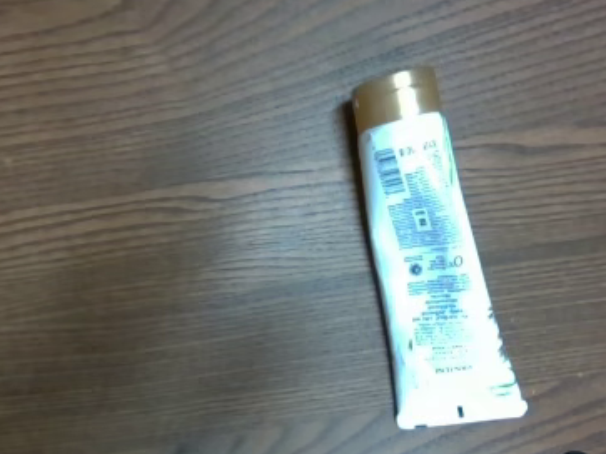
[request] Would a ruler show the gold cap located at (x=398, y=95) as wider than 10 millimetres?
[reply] Yes.
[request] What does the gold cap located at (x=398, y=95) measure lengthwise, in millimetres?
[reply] 46 millimetres.
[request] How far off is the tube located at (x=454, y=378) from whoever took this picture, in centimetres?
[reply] 32.0 centimetres.
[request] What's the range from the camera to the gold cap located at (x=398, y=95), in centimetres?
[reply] 29.3 centimetres.
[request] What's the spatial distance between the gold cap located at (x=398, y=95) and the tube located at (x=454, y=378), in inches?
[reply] 6.5 inches.
